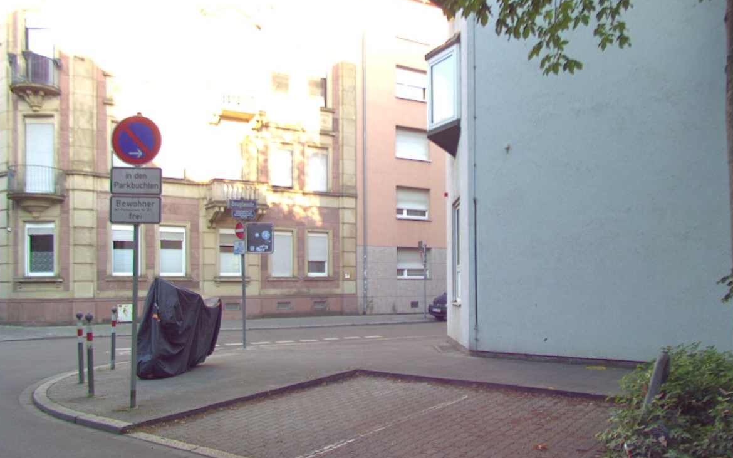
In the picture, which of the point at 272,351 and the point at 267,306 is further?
the point at 267,306

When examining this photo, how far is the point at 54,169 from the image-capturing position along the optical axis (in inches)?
832

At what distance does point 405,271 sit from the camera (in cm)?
2892

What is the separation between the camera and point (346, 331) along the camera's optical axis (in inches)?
821

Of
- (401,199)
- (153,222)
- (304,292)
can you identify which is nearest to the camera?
(153,222)

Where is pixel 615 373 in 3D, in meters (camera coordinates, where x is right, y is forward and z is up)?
(3.67, 9.22, -2.07)

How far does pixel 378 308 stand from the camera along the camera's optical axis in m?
27.7

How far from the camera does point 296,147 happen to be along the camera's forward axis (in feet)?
86.0

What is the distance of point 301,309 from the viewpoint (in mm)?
25552

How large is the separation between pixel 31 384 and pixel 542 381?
25.1 feet

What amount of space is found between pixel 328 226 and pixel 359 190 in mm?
2218

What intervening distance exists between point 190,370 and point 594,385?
629 cm

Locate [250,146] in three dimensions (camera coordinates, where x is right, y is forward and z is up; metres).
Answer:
(-4.60, 24.82, 3.15)

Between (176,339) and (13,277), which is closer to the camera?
(176,339)

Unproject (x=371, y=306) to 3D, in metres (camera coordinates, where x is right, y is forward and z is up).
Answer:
(0.20, 27.44, -3.33)

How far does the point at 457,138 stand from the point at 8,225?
650 inches

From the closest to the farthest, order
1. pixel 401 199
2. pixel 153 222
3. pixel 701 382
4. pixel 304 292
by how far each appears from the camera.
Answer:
pixel 701 382 < pixel 153 222 < pixel 304 292 < pixel 401 199

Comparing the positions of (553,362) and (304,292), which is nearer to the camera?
(553,362)

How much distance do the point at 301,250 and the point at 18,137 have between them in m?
11.0

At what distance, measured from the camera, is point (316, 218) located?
86.9 ft

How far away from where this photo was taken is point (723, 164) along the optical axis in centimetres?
910

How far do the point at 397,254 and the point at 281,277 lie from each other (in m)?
5.89

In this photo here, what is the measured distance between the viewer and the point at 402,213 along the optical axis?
2923 centimetres
